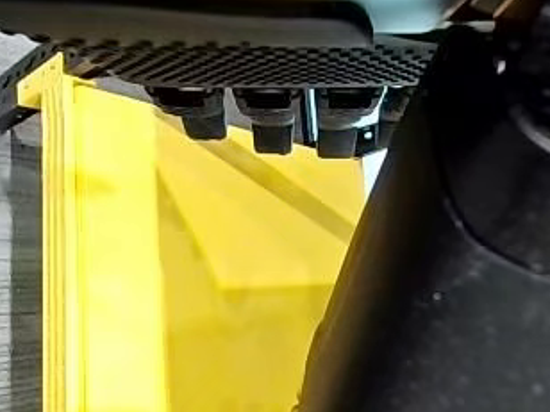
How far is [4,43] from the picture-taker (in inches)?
25.07

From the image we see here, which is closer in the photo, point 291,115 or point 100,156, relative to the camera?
point 291,115

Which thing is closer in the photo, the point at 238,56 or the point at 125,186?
the point at 238,56

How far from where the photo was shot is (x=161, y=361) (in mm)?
511

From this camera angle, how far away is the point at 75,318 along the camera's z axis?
45.3 centimetres

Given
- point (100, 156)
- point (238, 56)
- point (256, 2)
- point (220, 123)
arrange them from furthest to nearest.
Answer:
1. point (100, 156)
2. point (220, 123)
3. point (238, 56)
4. point (256, 2)

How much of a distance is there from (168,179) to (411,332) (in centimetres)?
49.5

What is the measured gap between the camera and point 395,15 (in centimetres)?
5.8

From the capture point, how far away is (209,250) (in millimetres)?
566

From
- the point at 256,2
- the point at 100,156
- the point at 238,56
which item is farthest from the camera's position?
the point at 100,156

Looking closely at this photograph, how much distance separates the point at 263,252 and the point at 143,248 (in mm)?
153

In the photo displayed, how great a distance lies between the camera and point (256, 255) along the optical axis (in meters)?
0.608

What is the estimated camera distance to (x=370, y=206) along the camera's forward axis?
0.067m

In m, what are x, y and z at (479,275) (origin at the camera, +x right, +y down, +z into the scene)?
(0.022, 0.007, 0.056)

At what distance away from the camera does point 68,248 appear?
0.458 metres

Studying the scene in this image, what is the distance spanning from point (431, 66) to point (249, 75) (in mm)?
34

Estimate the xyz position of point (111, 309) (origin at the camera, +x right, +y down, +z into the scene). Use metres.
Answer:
(-0.138, 0.088, 0.479)

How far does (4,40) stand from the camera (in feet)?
2.090

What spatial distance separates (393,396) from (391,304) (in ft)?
0.038

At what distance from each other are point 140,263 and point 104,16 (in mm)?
462

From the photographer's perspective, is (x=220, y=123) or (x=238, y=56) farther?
(x=220, y=123)

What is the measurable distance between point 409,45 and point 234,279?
20.80 inches

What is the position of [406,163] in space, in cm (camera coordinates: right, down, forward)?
(1.5, -0.5, 6.0)
